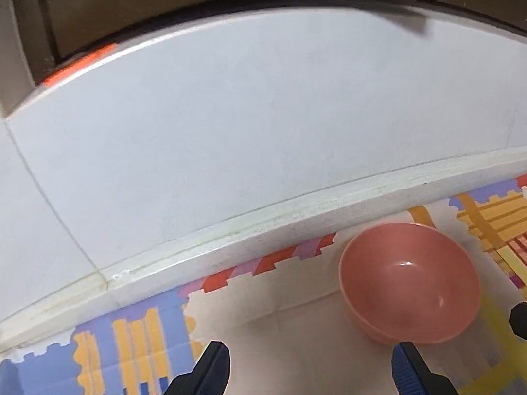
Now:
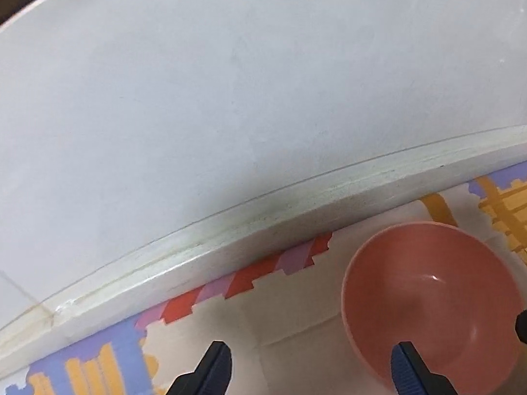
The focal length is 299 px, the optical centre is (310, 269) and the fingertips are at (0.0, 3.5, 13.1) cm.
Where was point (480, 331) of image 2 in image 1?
[447, 304]
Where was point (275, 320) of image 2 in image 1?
[290, 292]
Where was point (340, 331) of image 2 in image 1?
[340, 301]
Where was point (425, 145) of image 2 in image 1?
[411, 166]
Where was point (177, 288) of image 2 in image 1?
[216, 266]
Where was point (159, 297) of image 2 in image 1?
[201, 272]
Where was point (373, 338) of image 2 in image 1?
[363, 303]
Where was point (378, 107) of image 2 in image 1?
[373, 138]
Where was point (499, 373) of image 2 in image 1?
[455, 329]
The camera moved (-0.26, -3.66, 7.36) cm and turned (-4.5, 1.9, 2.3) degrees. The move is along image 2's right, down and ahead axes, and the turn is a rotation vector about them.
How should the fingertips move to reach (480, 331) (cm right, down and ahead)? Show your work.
Same point in image 1: (447, 304)
Lens distortion: too large to triangulate
Depth ≈ 19.0 cm
Right of the camera ≈ 12.3 cm
Down from the camera ≈ 4.5 cm
From the fingertips = (right, down, depth) - fingertips = (12.3, 4.5, 19.0) - (0.0, 3.5, 13.1) = (12.3, 1.0, 5.9) cm
Between the fingers? no
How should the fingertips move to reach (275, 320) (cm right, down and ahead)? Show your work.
Same point in image 1: (290, 292)
Lens distortion: small
With the camera's turn undone = (290, 292) rotated by (4.5, -1.9, -2.3) degrees = (281, 269)
Parallax in y = 269 - 320 = -51 px
Pixels from centre = 269 - 269 = 0 px
Depth = (focal length × move down - pixels from centre × move ahead) / parallax = (299 × (-3.66) - 0 × 7.36) / (-51) = (-1094.34 - 0) / (-51) = -1094.34 / (-51) = 21.5 cm
Right of the camera = (x - centre x) × depth / focal length = (275 - 310) × 21.5 / 299 = -2.5 cm
Down from the camera = (y - centre y) × depth / focal length = (320 - 269) × 21.5 / 299 = 3.7 cm
From the fingertips = (right, down, depth) - fingertips = (-2.5, 3.7, 21.5) - (0.0, 3.5, 13.1) = (-2.5, 0.2, 8.4) cm
Between the fingers? no
